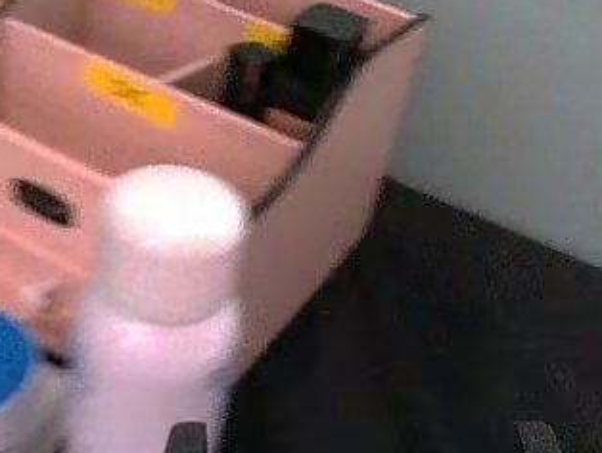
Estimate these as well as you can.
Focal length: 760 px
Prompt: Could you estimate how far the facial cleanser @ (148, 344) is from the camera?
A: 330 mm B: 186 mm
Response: B

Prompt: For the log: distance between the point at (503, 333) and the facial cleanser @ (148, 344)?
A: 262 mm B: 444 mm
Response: A

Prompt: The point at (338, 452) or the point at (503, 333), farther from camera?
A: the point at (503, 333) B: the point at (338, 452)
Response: A

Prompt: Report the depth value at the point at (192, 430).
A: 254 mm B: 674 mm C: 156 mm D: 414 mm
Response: C

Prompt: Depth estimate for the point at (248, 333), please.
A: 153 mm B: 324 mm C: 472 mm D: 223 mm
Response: B

